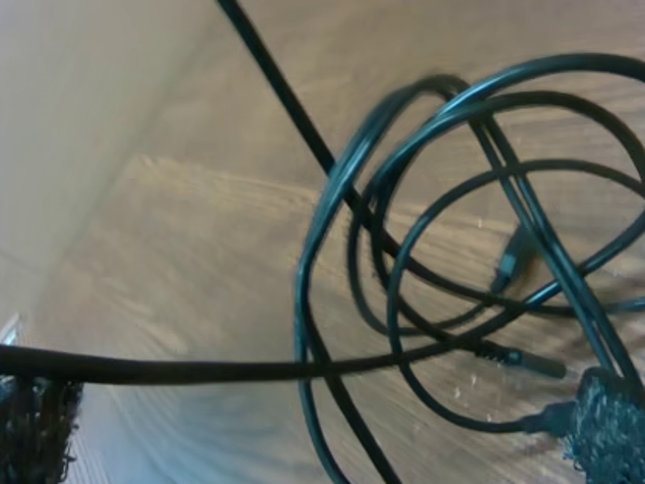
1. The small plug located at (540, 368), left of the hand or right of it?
Right, judging by the image.
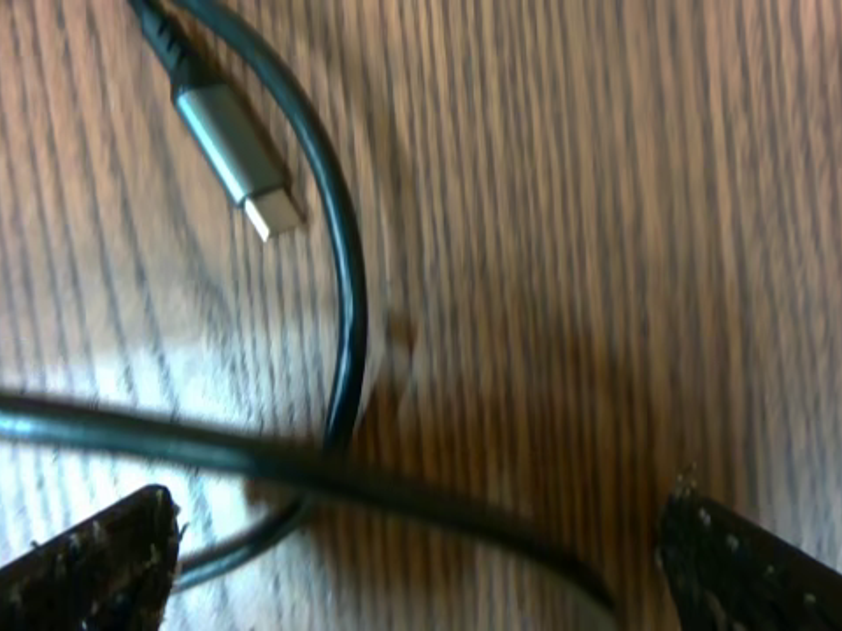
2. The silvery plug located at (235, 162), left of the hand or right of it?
Left, judging by the image.
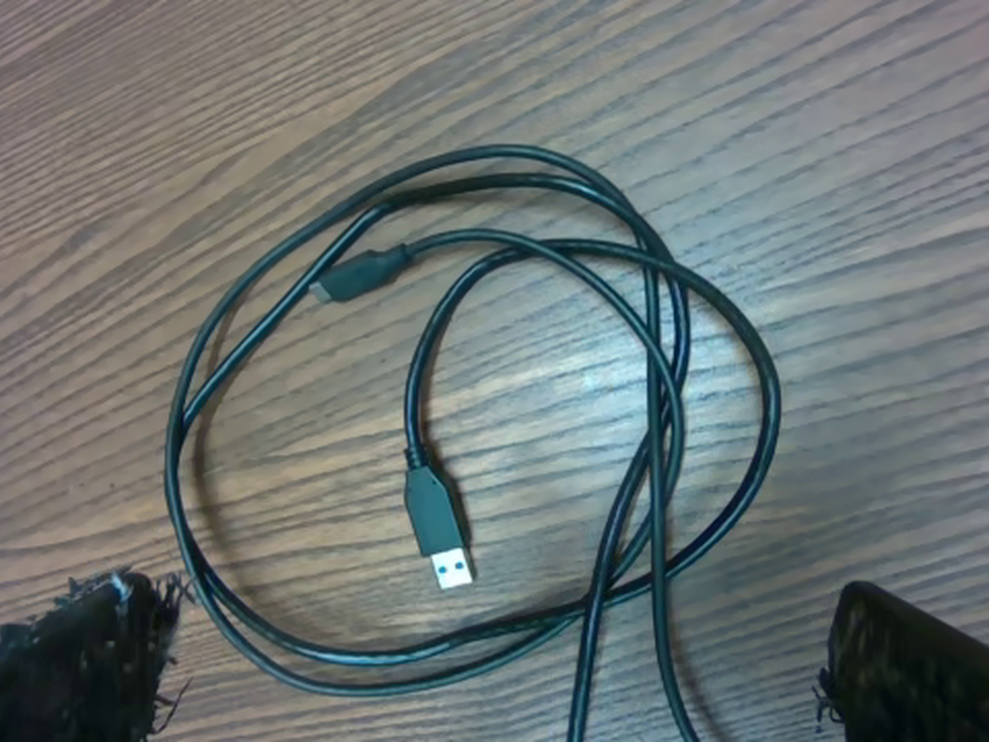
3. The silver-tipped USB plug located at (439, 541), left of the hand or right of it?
Left, judging by the image.
